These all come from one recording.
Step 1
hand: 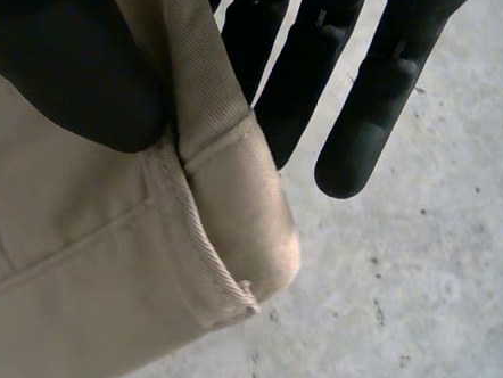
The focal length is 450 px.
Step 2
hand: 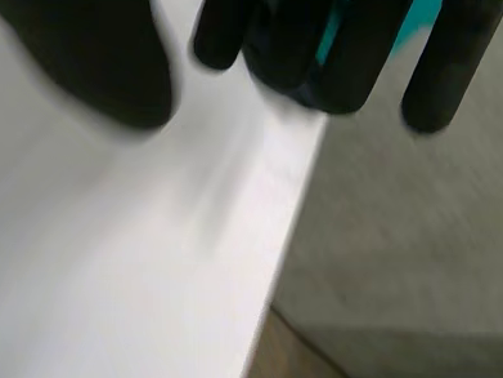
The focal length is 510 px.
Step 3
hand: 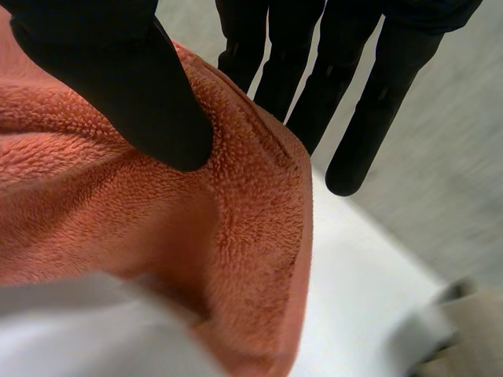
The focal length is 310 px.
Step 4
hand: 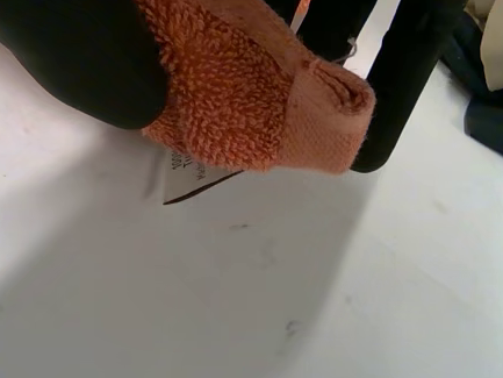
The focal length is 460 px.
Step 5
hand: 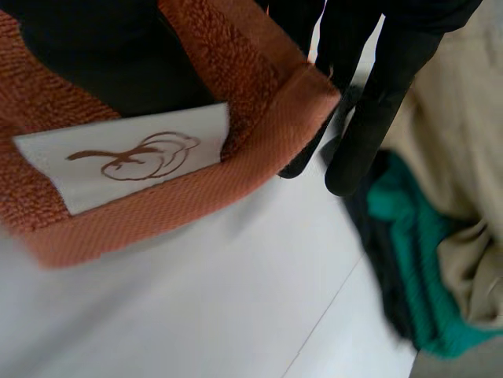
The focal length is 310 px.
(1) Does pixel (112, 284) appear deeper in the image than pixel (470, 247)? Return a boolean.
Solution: false
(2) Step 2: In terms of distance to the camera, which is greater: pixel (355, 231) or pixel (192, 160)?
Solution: pixel (355, 231)
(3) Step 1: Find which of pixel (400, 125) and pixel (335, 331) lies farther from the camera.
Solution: pixel (400, 125)
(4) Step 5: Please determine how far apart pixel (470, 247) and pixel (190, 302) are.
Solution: 0.205 metres
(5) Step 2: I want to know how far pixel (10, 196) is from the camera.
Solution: 0.163 metres
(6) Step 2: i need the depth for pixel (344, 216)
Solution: 1.005 metres
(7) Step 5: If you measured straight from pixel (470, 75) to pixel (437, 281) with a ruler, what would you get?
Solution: 0.154 metres
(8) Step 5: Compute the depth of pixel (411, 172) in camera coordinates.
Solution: 0.240 metres
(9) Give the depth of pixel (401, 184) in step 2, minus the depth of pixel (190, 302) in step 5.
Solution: 0.740 metres
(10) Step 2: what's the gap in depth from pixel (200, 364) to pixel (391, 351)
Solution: 1.094 metres
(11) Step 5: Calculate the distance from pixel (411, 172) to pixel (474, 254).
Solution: 0.075 metres
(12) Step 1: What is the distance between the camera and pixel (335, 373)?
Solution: 0.635 metres
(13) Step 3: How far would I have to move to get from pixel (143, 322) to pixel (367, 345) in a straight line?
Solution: 0.227 metres
